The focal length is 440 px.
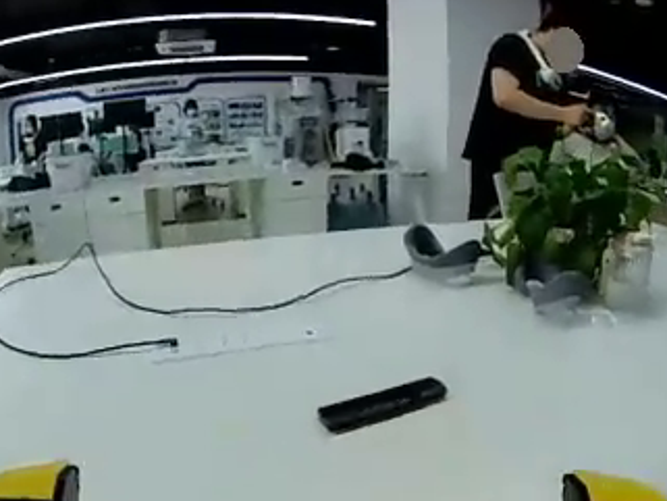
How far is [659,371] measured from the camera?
1.564ft

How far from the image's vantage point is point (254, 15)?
4263 mm

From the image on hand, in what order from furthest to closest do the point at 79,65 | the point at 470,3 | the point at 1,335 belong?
1. the point at 79,65
2. the point at 470,3
3. the point at 1,335

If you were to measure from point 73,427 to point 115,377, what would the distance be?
0.112 meters

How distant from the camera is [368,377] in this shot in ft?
1.731

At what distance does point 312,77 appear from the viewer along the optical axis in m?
5.305

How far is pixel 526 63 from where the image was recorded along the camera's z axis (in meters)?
1.537

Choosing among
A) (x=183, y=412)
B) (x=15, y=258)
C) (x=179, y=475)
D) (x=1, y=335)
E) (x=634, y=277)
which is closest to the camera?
(x=179, y=475)

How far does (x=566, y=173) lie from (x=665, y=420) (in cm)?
48.3

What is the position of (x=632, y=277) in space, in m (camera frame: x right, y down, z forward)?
(0.553, 0.048, 0.674)

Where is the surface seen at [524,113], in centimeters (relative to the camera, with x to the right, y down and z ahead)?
(75.3, -53.9, 155.5)

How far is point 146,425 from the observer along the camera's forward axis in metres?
0.421

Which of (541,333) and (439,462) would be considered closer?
(439,462)

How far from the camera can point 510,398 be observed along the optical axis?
0.469 metres

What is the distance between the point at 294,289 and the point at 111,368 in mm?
380

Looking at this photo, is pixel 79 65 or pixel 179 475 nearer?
pixel 179 475

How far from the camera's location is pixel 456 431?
41.9 centimetres

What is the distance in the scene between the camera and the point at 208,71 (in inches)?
197.98

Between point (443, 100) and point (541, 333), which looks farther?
point (443, 100)

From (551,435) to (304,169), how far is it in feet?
8.708

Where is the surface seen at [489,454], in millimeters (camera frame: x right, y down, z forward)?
(154, 199, 379)

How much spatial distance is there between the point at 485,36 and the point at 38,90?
17.288 ft

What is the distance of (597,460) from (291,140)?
336.4 centimetres
